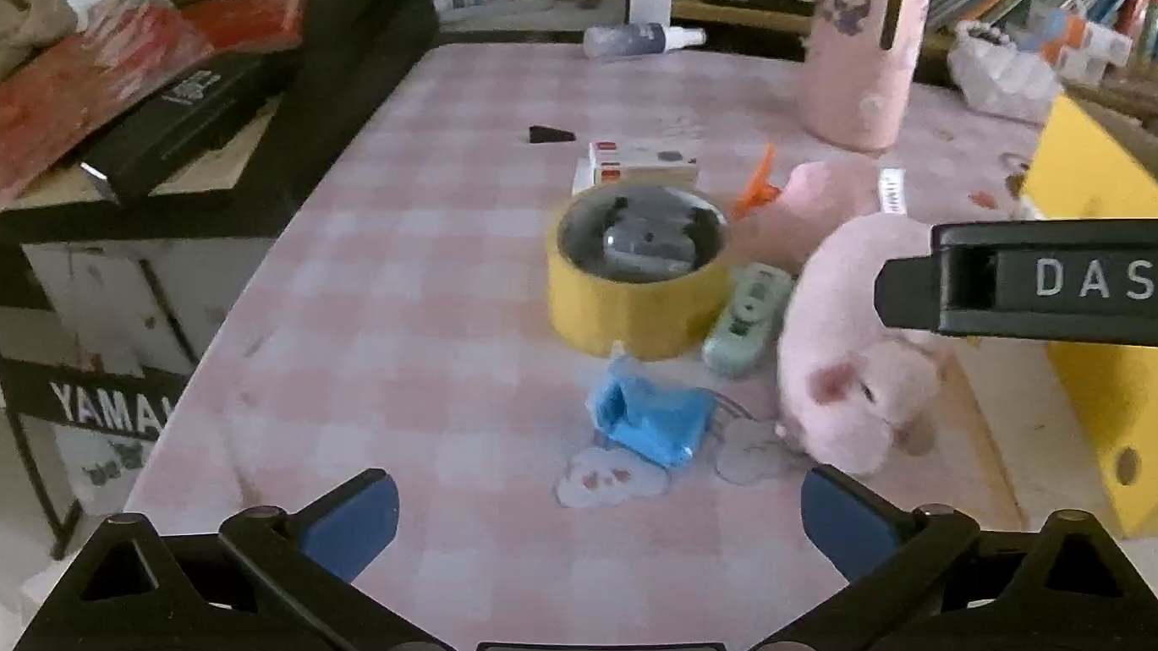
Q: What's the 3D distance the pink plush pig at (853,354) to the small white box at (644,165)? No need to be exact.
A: 6 inches
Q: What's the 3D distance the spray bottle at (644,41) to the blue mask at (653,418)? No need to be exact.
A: 17 inches
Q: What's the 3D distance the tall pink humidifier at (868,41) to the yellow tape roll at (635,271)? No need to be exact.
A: 11 inches
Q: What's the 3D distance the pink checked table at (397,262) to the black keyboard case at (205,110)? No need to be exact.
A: 9 inches
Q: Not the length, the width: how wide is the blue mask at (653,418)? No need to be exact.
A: 1 inch
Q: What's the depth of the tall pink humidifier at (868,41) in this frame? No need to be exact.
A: 15 inches
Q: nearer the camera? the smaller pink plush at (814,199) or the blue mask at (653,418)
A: the blue mask
